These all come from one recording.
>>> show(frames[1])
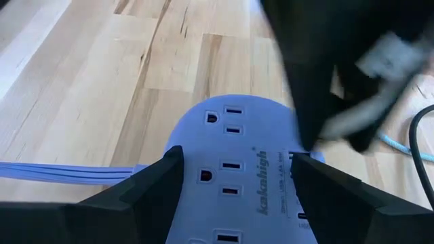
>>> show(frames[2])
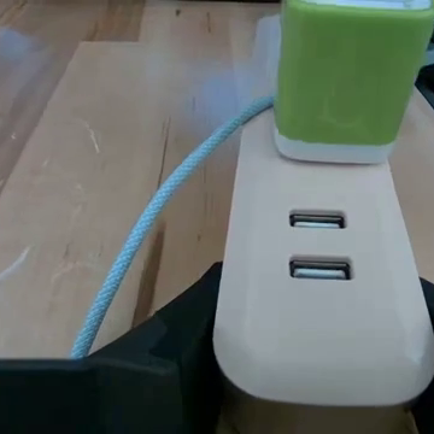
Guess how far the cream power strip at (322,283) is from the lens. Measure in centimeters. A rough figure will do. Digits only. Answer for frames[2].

8

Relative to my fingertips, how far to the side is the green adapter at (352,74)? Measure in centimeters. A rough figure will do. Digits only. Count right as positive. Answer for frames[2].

+1

